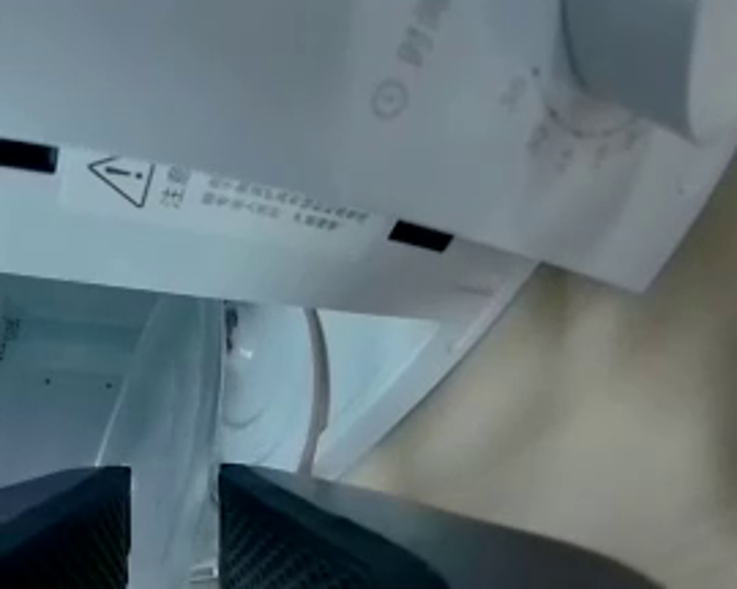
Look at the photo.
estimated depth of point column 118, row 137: 6 centimeters.
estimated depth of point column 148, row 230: 7 centimeters.
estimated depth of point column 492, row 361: 20 centimeters.
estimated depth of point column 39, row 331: 33 centimeters.
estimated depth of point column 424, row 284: 13 centimeters.
